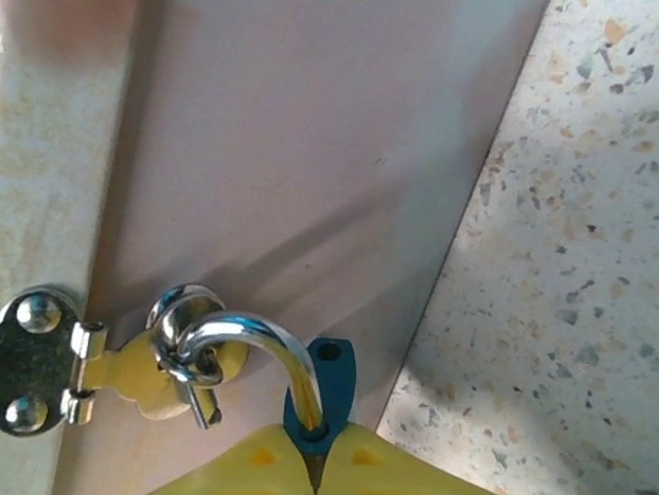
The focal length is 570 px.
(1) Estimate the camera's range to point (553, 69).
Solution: around 10.1 cm
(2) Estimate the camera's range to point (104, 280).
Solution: around 7.7 cm
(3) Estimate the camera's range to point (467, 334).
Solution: around 11.2 cm
